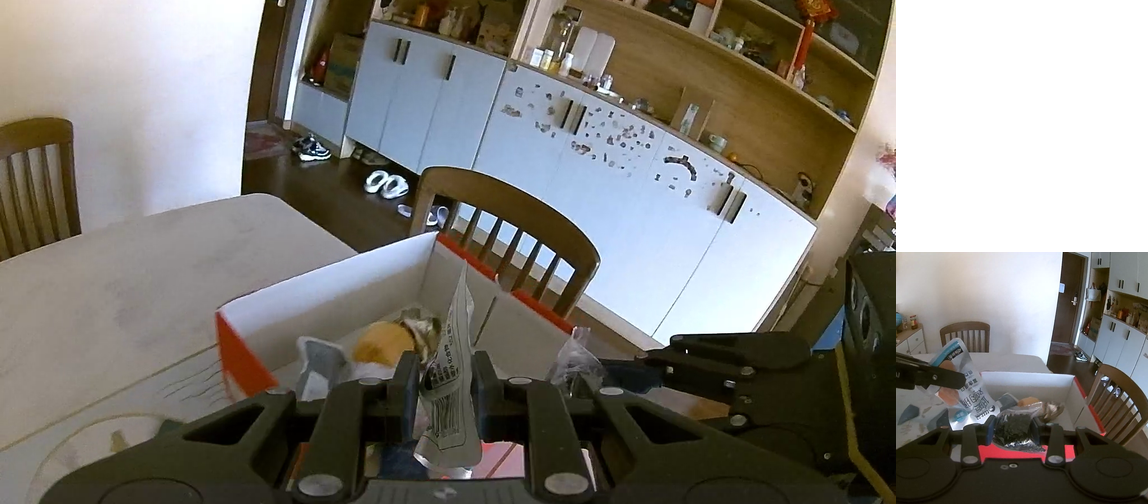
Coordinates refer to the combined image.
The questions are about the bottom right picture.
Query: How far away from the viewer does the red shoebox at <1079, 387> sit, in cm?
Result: 37.6
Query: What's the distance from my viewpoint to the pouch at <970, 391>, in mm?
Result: 161
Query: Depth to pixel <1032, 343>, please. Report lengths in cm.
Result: 140.3
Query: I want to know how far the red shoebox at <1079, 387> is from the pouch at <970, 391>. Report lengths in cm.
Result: 30.6
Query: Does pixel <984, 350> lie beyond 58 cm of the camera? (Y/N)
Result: Y
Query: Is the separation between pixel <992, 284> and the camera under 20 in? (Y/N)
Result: N
